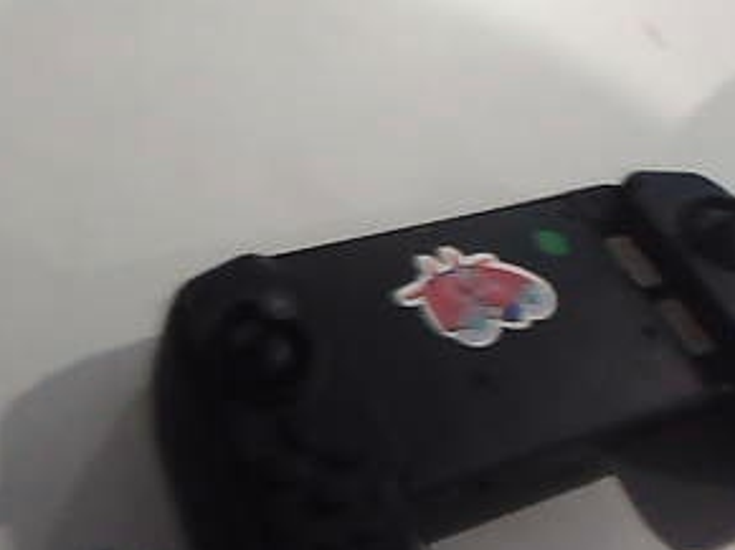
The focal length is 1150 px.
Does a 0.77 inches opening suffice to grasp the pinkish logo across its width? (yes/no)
no
